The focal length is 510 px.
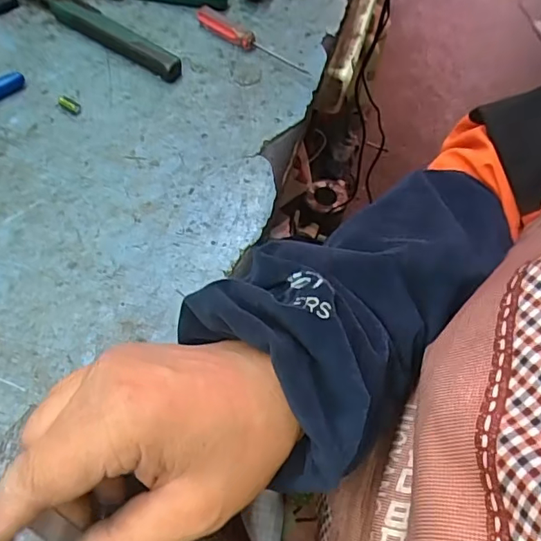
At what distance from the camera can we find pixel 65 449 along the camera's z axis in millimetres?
179

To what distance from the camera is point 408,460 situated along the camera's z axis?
258 mm

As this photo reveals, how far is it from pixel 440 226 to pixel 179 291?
0.158 m

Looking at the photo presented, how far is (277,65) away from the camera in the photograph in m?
0.429

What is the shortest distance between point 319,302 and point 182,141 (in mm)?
206

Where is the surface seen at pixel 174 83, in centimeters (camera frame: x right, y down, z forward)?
(-7.6, -14.8, 41.3)

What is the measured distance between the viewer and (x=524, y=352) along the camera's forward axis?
198mm

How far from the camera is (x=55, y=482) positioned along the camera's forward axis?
6.98 inches

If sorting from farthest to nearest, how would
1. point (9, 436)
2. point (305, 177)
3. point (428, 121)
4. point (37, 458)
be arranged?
point (428, 121)
point (305, 177)
point (9, 436)
point (37, 458)

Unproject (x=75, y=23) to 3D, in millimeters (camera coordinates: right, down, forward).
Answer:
(-161, -203, 428)

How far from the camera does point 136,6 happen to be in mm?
462

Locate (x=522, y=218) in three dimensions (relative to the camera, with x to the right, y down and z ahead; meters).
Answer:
(0.150, -0.031, 0.315)

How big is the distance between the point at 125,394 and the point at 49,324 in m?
0.142

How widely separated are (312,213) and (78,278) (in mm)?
994

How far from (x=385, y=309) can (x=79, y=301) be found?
7.24 inches

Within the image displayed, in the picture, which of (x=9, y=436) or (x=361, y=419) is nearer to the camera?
(x=361, y=419)

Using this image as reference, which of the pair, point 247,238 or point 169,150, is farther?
point 169,150

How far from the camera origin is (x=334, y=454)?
0.711 feet

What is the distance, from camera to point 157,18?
0.453 metres

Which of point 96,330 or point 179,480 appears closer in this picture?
point 179,480

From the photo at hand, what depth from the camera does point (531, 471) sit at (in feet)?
0.545

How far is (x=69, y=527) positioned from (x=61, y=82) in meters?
0.333

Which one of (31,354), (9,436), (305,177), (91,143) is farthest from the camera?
(305,177)
